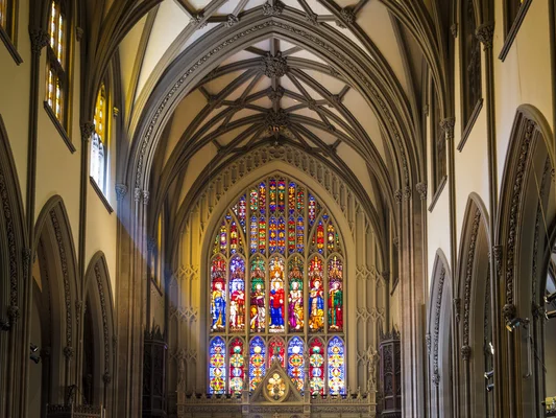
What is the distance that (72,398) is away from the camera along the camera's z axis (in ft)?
72.1

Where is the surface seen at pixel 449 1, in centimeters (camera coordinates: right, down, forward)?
(370, -448, 2315)

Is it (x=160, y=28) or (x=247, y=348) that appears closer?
(x=160, y=28)

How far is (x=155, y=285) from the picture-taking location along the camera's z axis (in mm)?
34928

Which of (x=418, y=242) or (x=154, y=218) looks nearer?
(x=418, y=242)

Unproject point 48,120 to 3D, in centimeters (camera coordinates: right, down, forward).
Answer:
(-438, -168, 2043)

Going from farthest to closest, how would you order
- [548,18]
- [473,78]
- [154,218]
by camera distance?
[154,218]
[473,78]
[548,18]

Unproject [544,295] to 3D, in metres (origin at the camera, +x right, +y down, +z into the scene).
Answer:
(4.45, 1.44, 17.93)

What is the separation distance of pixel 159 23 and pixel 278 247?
13901 millimetres

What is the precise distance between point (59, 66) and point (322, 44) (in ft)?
29.8

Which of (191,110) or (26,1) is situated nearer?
(26,1)

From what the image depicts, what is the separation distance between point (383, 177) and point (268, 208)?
748 centimetres

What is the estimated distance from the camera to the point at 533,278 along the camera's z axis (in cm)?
1760

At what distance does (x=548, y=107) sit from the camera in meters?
14.6

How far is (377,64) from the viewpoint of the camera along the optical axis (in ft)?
91.2

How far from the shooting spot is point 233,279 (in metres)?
38.9

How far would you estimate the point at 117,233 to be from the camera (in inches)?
1096

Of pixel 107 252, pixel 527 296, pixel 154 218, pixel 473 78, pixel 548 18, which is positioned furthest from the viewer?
pixel 154 218

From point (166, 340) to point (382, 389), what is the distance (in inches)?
315

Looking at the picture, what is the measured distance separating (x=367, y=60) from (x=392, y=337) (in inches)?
366

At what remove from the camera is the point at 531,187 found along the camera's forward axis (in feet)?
55.9

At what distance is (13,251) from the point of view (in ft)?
60.2

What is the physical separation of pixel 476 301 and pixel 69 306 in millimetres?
8370
